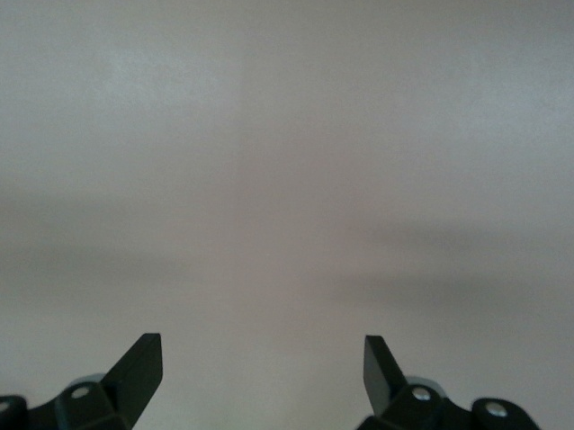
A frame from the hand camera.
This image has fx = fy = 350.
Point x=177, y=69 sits 46 centimetres from the camera.
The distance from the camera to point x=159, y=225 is 51 centimetres.
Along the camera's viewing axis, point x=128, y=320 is 54 centimetres out.
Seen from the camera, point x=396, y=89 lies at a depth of 45 centimetres.
